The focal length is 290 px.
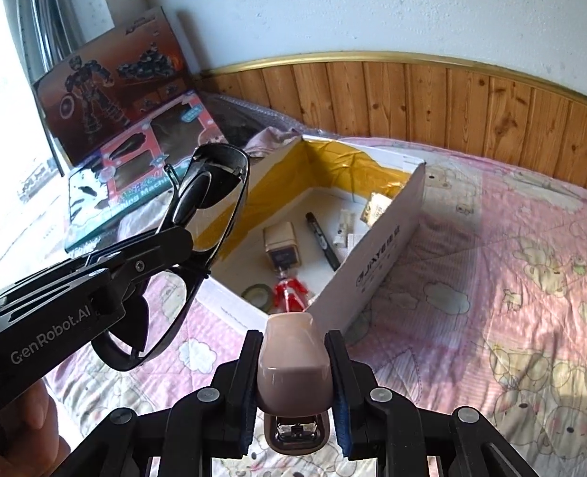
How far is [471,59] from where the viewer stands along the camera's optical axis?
0.423m

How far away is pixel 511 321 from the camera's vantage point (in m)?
0.293

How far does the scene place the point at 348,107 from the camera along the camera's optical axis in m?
0.652

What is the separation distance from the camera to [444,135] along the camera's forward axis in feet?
1.862

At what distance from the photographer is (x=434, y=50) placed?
17.94 inches

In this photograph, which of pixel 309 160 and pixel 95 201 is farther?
pixel 95 201

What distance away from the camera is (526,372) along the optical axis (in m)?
0.239

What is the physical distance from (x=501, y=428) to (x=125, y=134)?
1.004 metres

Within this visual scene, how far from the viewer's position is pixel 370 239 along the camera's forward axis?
294mm

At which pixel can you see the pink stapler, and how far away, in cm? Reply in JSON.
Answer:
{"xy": [292, 367], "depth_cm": 8.3}

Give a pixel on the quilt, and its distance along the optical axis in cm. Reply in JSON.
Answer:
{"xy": [532, 290], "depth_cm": 31.5}

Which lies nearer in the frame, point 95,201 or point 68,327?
point 68,327

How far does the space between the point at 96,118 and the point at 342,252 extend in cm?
78.7

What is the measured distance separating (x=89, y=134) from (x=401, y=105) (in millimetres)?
842

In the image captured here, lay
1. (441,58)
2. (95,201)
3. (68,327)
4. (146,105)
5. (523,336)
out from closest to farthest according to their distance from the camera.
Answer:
(68,327) → (523,336) → (441,58) → (95,201) → (146,105)

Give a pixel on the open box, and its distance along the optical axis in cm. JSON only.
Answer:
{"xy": [390, 238], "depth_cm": 34.3}

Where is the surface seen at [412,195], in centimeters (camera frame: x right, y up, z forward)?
(15.9, 5.9, 36.5)

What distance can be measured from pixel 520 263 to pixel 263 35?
0.743m

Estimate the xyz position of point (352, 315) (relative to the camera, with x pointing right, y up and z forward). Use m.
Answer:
(0.069, -0.089, 0.331)

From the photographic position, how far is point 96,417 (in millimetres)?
290
